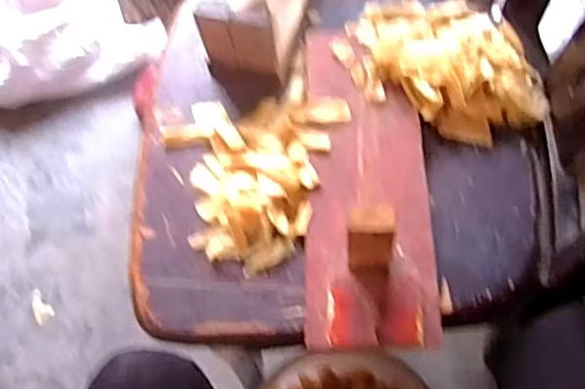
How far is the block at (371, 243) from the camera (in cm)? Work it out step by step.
Edge pixels: (371, 204), (371, 273)
Physical size ~ 5.8 cm
Size in the image = 273 - 204 = 69 px
Focal length ~ 600 px
Distance = focal length * physical size / size in the image = 600 * 5.8 / 69 = 50.4 cm
